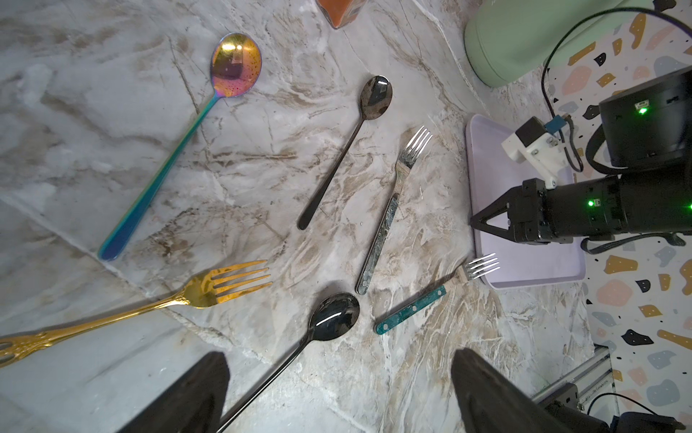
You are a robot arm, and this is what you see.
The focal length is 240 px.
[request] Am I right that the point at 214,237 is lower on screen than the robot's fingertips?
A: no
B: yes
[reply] A
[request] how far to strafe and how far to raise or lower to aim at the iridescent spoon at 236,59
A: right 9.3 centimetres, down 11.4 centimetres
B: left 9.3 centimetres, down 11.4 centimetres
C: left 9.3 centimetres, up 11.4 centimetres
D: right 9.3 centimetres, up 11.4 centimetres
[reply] C
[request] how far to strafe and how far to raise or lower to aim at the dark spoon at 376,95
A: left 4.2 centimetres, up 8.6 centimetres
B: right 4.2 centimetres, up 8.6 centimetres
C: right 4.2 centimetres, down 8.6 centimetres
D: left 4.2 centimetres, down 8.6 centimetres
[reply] B
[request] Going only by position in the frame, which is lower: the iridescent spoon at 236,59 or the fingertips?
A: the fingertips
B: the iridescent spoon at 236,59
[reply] A
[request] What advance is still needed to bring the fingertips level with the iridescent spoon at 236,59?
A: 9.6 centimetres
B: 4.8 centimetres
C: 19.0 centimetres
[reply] C
